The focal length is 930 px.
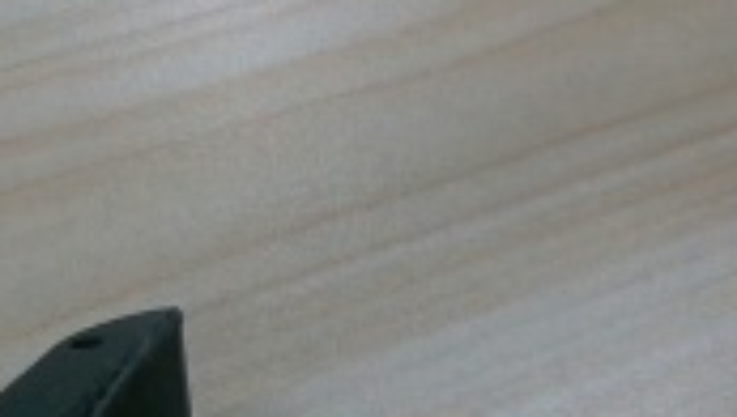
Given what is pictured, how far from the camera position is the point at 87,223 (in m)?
0.127

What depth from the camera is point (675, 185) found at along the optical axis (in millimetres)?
121

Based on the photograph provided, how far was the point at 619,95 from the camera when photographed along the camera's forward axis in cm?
13.1

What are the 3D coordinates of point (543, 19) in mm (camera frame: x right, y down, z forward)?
(27, -28, 141)

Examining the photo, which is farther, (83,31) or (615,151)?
(83,31)

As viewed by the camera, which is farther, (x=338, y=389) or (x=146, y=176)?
(x=146, y=176)

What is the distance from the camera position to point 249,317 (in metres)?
0.116

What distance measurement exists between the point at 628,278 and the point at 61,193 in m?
0.076

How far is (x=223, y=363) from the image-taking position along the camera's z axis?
0.371 ft

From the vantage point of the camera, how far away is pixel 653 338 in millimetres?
109

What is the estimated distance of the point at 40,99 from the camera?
14.0 cm

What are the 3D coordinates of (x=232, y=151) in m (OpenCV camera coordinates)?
(-0.018, -0.008, 0.131)

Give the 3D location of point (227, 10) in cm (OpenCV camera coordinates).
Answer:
(-2.1, -3.0, 14.7)

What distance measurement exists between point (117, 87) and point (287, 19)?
2.7 cm

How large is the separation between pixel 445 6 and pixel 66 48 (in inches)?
2.22

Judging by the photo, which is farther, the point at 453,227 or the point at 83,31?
the point at 83,31

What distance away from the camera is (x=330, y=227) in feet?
0.403

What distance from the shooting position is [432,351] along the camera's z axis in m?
0.111

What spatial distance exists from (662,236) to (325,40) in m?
0.058

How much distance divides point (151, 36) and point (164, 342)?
0.076 meters
